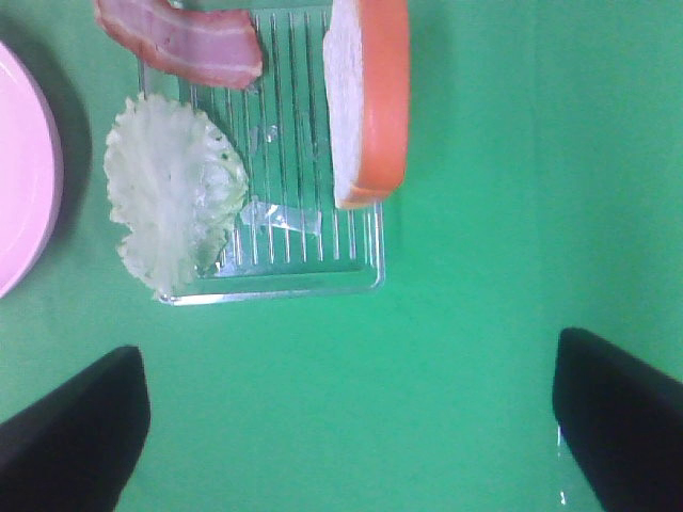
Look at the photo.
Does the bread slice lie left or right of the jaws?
Right
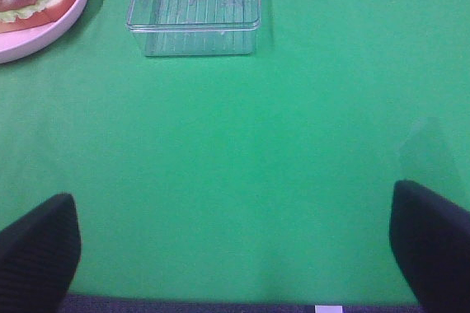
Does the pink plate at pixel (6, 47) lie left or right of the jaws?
Left
